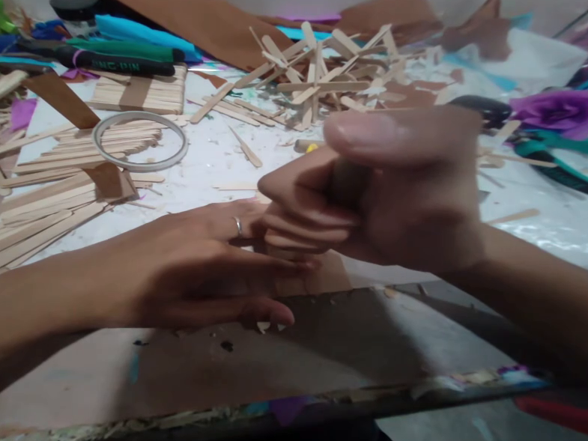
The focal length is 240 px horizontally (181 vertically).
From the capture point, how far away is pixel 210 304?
5.07 inches

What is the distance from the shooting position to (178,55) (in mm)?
234

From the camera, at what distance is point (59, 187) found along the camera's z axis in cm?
16.0

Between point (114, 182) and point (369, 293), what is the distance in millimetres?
236

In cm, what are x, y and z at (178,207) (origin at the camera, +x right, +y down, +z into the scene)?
(-10.1, -1.5, 19.3)

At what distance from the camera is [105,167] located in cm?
16.2

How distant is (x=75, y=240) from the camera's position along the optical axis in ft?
0.521

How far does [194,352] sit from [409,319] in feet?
0.525

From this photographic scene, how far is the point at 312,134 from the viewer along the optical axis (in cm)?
27.1

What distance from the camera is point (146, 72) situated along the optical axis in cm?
21.6

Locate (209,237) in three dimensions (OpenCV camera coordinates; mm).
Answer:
(-49, 13, 134)

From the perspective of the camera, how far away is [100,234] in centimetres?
16.5

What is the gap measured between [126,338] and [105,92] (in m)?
0.301

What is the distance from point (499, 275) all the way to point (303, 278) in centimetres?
9.9

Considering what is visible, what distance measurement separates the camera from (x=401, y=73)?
0.312 metres

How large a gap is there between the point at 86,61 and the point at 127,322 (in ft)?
1.085

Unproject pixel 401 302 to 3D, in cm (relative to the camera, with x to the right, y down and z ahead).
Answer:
(7.9, 8.3, 21.3)
